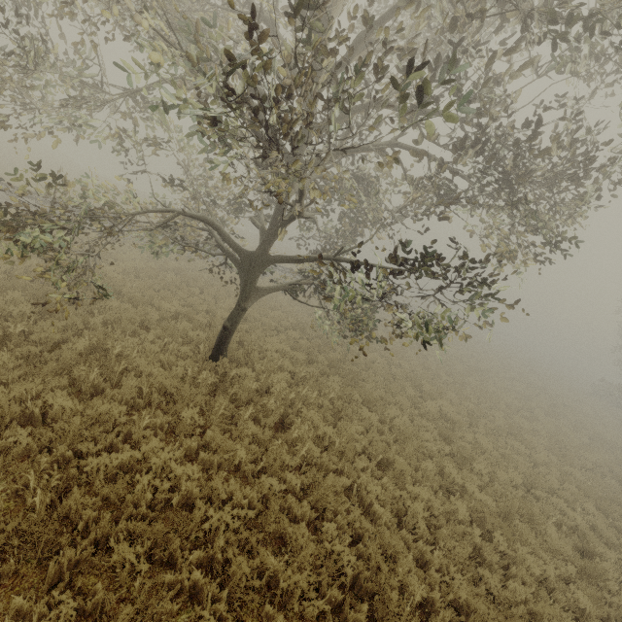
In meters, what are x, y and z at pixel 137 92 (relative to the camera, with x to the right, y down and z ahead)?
(-4.92, -6.19, 8.83)

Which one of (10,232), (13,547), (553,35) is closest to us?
(13,547)

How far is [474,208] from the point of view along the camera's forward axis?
8.59 m

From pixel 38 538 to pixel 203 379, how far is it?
4.15 m

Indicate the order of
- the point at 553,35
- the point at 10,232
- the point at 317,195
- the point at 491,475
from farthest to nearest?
the point at 491,475 → the point at 10,232 → the point at 553,35 → the point at 317,195

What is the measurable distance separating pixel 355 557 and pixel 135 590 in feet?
10.6

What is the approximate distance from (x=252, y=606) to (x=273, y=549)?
91cm

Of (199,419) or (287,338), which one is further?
(287,338)

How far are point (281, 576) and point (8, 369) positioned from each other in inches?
259

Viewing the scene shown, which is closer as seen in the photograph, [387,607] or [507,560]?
[387,607]

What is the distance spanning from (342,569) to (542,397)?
24173 millimetres

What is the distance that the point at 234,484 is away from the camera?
573cm

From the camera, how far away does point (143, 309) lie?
10.3 meters

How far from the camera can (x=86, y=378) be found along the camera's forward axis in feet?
21.8

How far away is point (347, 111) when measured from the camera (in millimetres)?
4461

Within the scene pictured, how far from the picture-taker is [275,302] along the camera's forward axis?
1803 centimetres

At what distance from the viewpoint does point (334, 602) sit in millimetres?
4820

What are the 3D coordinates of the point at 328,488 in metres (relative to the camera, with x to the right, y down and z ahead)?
(0.35, 3.60, 6.31)

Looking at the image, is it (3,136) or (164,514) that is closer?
(164,514)

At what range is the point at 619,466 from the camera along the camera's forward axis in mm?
15711

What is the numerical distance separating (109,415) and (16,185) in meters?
21.1

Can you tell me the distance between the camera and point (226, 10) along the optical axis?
26.0 ft

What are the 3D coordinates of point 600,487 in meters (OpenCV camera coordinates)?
(11.29, 6.89, 12.14)
